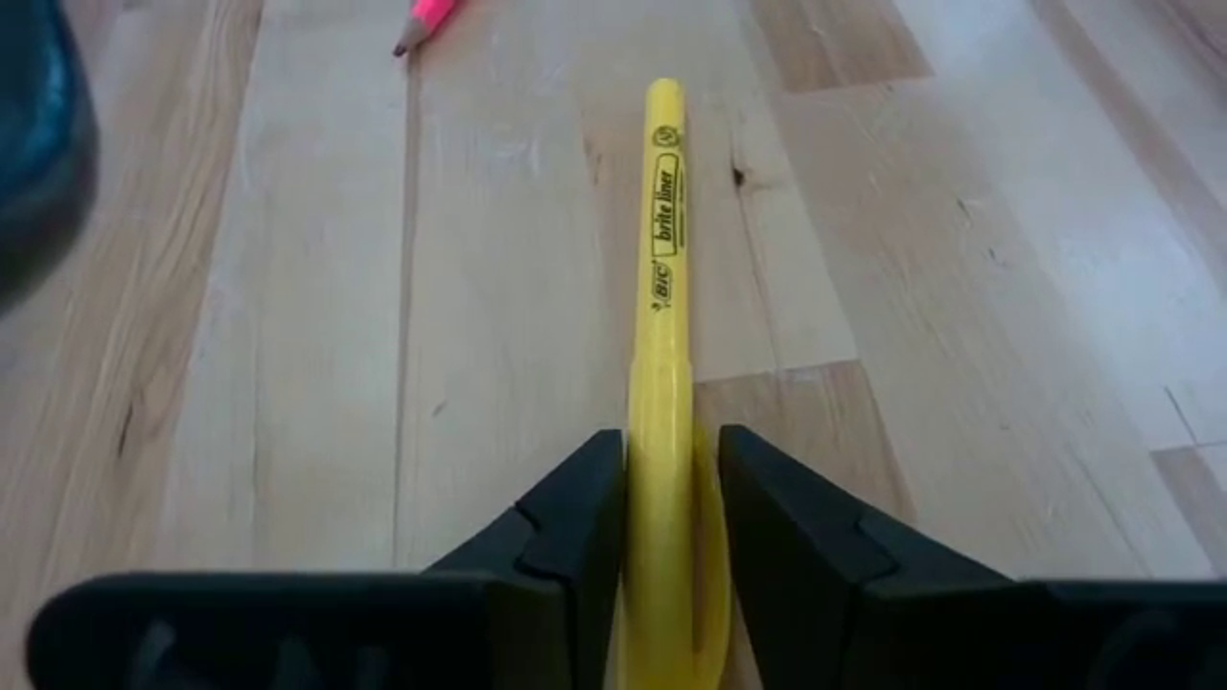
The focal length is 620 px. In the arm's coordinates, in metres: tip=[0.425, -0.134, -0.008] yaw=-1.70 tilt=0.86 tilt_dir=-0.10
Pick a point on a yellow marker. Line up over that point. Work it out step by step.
Yellow marker: pixel (654, 644)
Going straight down, the gripper lands at: (675, 459)
Gap right in the image: about -0.004 m
Gap up in the image: about -0.030 m
Image right, in the arm's axes = (cos(yaw), sin(yaw)) = (cos(-1.70), sin(-1.70)) = (-0.129, -0.992)
Image up, in the arm's axes = (-sin(yaw), cos(yaw)) = (0.992, -0.129)
Move = gap right * image right + gap up * image up = -0.004 * (-0.129, -0.992) + (-0.030) * (0.992, -0.129) = (-0.029, 0.008) m
Goal = tip + move = (0.425, -0.134) + (-0.029, 0.008) = (0.396, -0.126) m
Distance to move = sqrt((-0.029)^2 + 0.008^2) = 0.030 m
Lined up already (within 0.02 m)? 0.030 >= 0.02, so no
